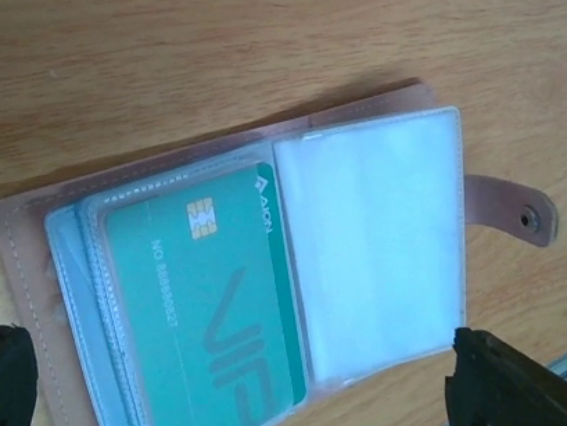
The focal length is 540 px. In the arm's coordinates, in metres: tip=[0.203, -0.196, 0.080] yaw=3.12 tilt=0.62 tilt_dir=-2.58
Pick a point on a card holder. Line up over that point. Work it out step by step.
Card holder: pixel (92, 354)
Going straight down, the gripper lands at: (129, 266)
Gap right in the picture ~ -0.009 m
Gap up in the picture ~ -0.024 m
Picture right, in the arm's axes = (cos(yaw), sin(yaw)) = (cos(3.12), sin(3.12)) = (-1.000, 0.022)
Picture up, in the arm's axes = (-sin(yaw), cos(yaw)) = (-0.022, -1.000)
Move = gap right * picture right + gap up * picture up = -0.009 * (-1.000, 0.022) + (-0.024) * (-0.022, -1.000) = (0.010, 0.024) m
New position = tip + move = (0.203, -0.196) + (0.010, 0.024) = (0.213, -0.172) m
Distance to move = sqrt(0.010**2 + 0.024**2) = 0.026 m
Already lined up (within 0.02 m)? 0.026 >= 0.02, so no
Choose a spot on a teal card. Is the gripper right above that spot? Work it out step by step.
Teal card: pixel (200, 254)
Going straight down, the gripper lands at: (129, 266)
Gap right in the picture ~ 0.021 m
Gap up in the picture ~ 0.001 m
Picture right, in the arm's axes = (cos(yaw), sin(yaw)) = (cos(3.12), sin(3.12)) = (-1.000, 0.022)
Picture up, in the arm's axes = (-sin(yaw), cos(yaw)) = (-0.022, -1.000)
Move = gap right * picture right + gap up * picture up = 0.021 * (-1.000, 0.022) + 0.001 * (-0.022, -1.000) = (-0.021, -0.001) m
New position = tip + move = (0.203, -0.196) + (-0.021, -0.001) = (0.182, -0.197) m
Distance to move = sqrt((-0.021)**2 + (-0.001)**2) = 0.021 m
Lined up (within 0.02 m)? 0.021 >= 0.02, so no
